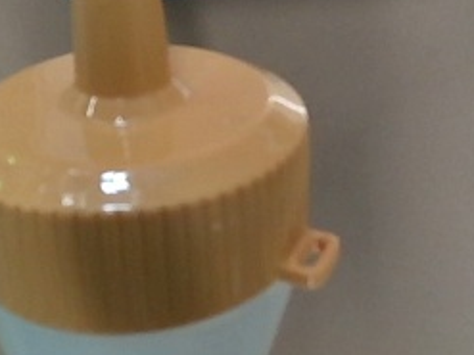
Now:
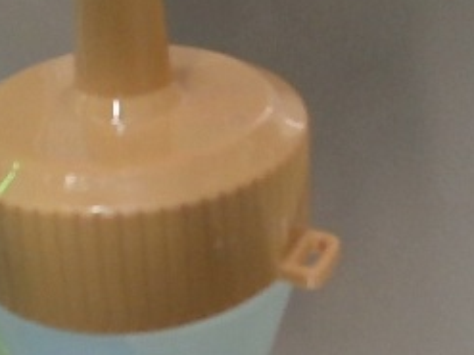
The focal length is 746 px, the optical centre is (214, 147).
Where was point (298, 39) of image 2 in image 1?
hidden
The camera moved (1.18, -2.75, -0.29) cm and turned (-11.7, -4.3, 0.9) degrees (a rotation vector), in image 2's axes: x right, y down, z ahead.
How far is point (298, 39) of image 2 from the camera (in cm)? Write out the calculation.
Match in image 1: hidden, so can't triangulate
Estimated depth: about 26.4 cm
